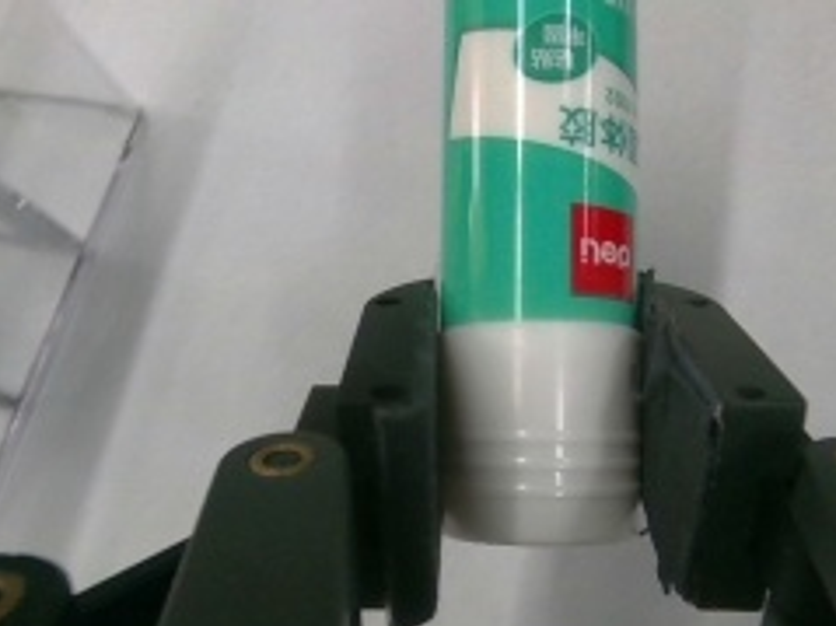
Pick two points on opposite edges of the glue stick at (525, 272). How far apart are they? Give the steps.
Real size: about 2.1 cm
Edge pixels: (442, 272), (634, 272)
Size in pixels = 634 - 442 = 192 px
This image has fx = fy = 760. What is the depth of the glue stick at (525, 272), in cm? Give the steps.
Depth = focal length * real size / size in pixels = 760 * 2.1 / 192 = 8.3 cm
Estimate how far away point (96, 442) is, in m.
0.172
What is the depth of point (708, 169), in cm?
16.5
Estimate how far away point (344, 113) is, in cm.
18.6
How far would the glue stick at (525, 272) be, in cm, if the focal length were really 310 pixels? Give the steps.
Depth = focal length * real size / size in pixels = 310 * 2.1 / 192 = 3.4 cm
